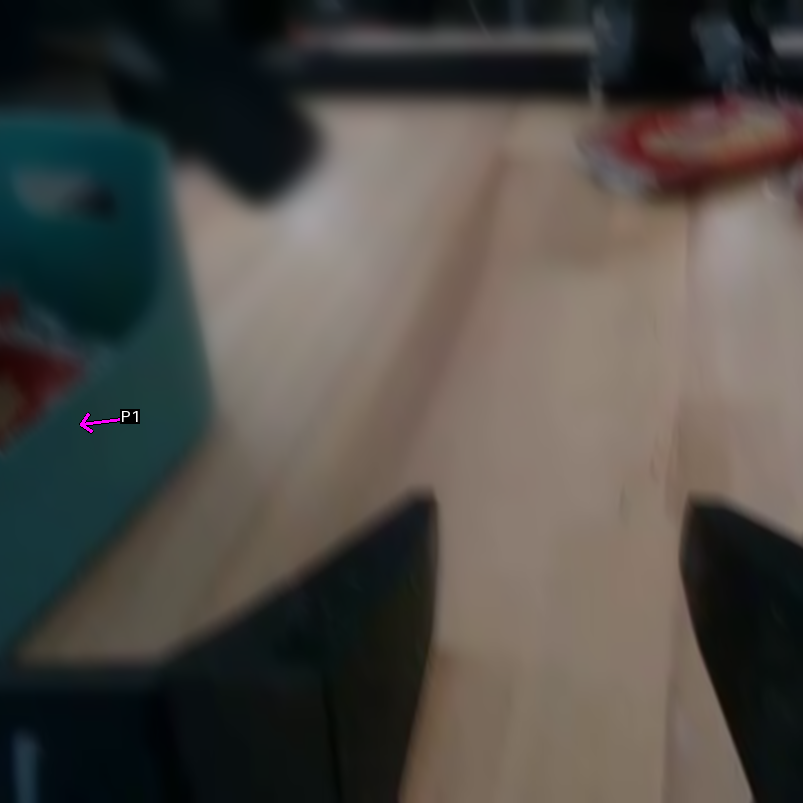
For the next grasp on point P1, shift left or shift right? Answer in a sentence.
That's left.
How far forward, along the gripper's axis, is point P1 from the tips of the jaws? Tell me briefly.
Approximately 0.124 metres.
